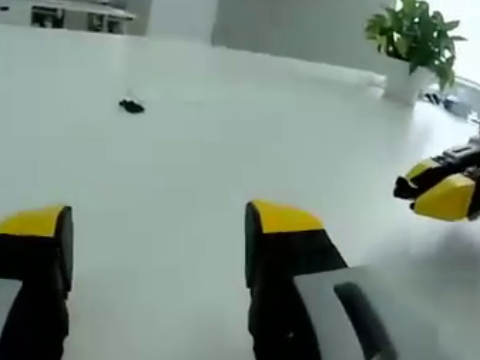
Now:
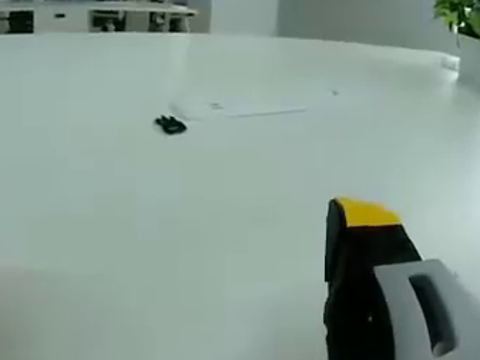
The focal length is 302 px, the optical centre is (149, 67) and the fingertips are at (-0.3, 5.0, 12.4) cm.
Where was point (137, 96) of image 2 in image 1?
[93, 89]
